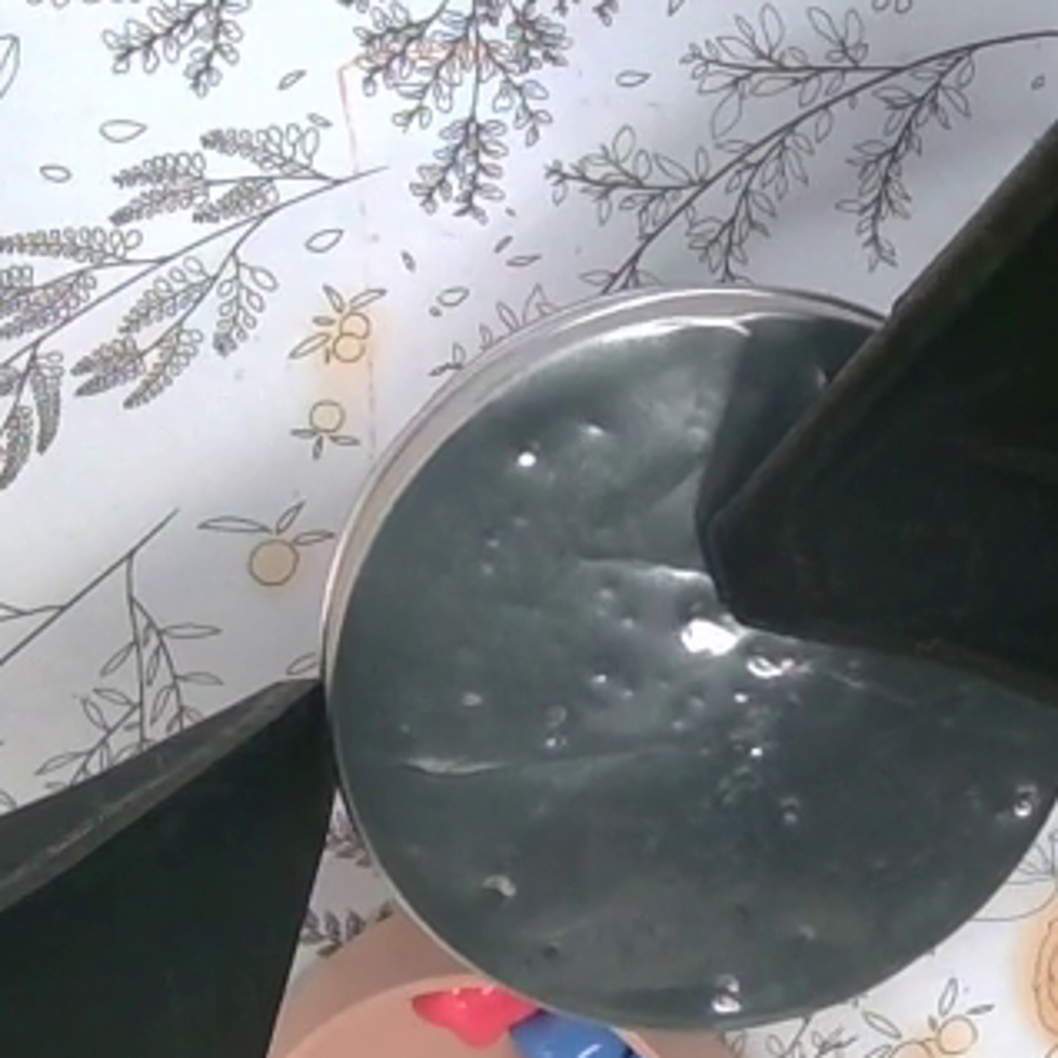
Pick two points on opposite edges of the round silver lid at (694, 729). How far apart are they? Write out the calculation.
Actual size ≈ 8.0 cm
Endpoints: (501, 349), (831, 999)
Apparent size = √((831 − 501)² + (999 − 349)²) = 729 px
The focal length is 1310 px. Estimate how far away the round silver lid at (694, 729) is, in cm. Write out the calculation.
Depth = focal length × actual size / apparent size = 1310 × 8.0 / 729 = 14.4 cm
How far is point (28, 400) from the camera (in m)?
0.221
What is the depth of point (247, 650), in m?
0.233
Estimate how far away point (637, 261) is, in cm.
23.5
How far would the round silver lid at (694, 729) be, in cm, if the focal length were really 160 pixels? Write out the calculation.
Depth = focal length × actual size / apparent size = 160 × 8.0 / 729 = 1.8 cm
